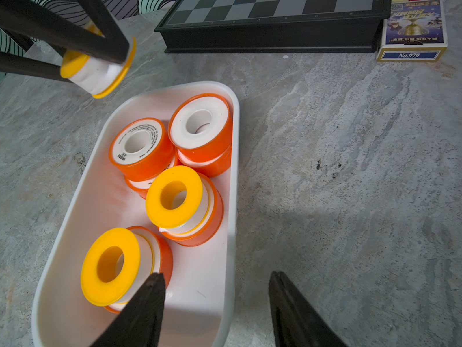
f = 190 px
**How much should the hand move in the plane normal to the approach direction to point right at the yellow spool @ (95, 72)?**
Left 9.1 cm, then up 8.5 cm.

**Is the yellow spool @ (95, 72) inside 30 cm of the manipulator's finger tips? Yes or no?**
Yes.

